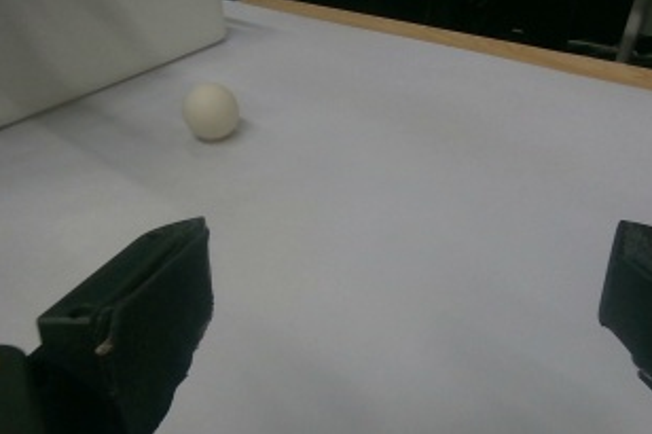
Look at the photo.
Q1. Find a ball. Give the pixel, then the depth in inches. Not visible? Then just say none.
A1. <208, 109>, 12.4 inches

